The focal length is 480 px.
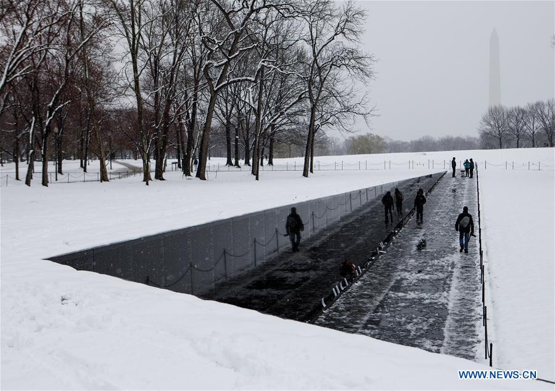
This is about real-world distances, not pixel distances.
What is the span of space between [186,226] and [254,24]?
25611mm

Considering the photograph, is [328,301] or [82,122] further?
[82,122]

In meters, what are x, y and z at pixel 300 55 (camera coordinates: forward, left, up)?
(46.59, -2.24, 13.56)

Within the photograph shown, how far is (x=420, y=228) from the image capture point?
2088cm

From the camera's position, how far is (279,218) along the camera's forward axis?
2038 cm

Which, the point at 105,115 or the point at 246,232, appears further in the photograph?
the point at 105,115

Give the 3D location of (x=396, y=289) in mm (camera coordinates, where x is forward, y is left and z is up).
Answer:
(12586, -3112, -2466)

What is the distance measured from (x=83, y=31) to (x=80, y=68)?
14.2 feet

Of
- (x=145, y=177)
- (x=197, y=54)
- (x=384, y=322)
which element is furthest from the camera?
(x=197, y=54)

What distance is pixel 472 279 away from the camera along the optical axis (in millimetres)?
13328

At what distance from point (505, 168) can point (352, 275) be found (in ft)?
189

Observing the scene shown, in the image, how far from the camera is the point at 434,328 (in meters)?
9.84

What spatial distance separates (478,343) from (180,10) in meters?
30.4

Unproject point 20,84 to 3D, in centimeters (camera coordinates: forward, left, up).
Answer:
(3584, 1918, 826)

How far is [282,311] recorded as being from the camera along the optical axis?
35.3ft

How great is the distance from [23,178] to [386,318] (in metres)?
42.9

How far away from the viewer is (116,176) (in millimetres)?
53531

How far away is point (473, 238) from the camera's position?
741 inches

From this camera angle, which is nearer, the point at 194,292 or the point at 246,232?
the point at 194,292

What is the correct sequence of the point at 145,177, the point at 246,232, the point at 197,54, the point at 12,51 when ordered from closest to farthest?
the point at 246,232, the point at 12,51, the point at 145,177, the point at 197,54

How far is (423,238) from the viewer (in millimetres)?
18750

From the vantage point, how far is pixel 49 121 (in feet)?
97.3

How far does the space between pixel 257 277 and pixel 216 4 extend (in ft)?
77.0
